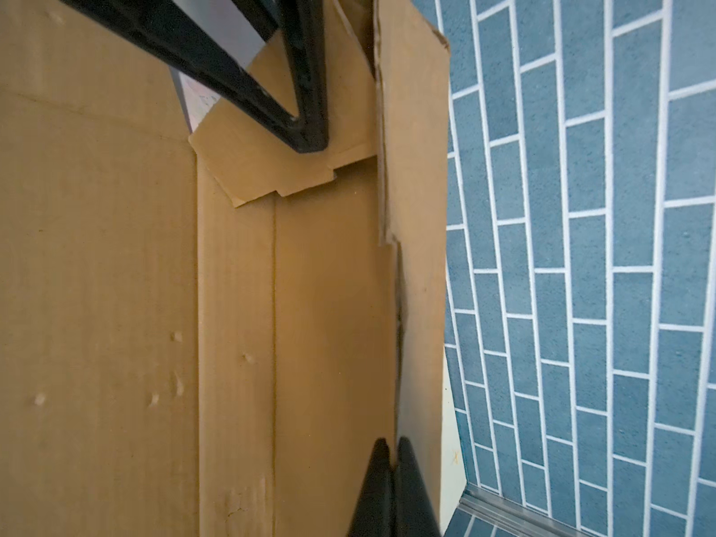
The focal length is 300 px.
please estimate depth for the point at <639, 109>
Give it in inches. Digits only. 10.6
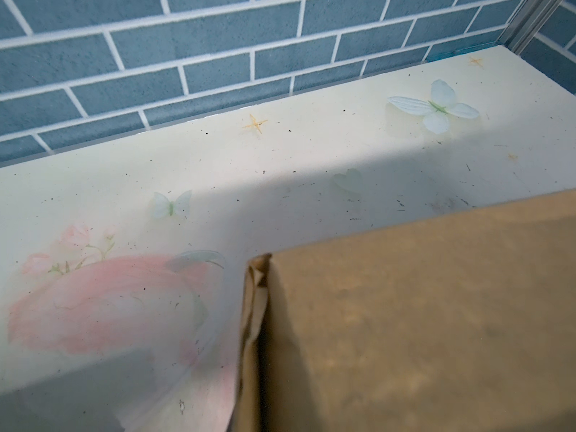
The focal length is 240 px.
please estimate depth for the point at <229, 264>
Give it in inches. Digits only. 8.7
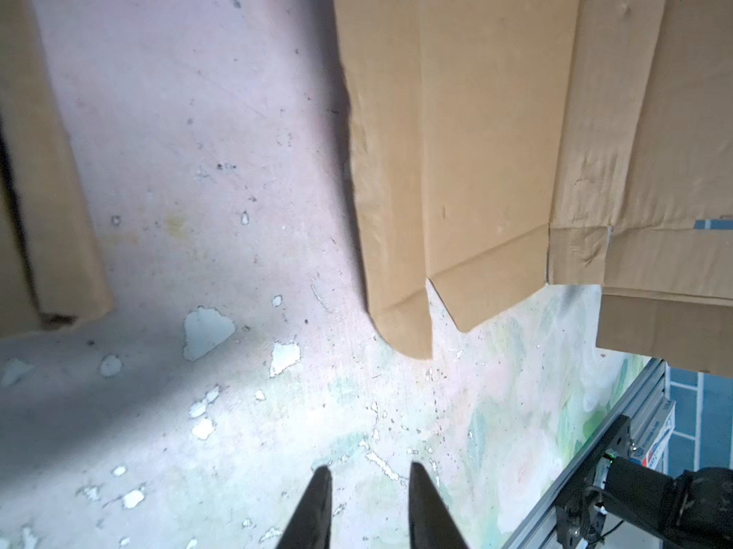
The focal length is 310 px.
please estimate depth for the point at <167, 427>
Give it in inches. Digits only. 4.6
